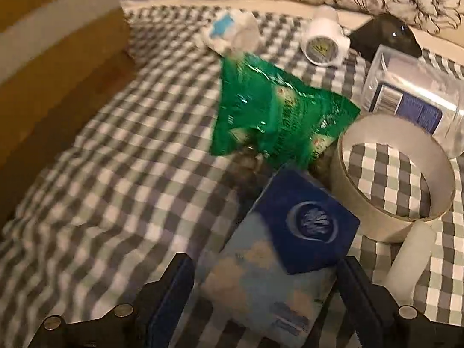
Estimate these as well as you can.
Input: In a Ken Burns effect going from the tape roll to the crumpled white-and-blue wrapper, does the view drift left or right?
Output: left
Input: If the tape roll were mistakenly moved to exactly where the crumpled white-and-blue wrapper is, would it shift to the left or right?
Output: left
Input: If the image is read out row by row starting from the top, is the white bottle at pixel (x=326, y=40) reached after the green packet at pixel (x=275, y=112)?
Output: no
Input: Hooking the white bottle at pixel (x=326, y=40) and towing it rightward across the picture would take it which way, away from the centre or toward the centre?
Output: away from the centre
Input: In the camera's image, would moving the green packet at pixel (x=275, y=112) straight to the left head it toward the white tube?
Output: no
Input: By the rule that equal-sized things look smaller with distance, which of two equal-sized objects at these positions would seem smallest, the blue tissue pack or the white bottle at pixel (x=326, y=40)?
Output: the white bottle
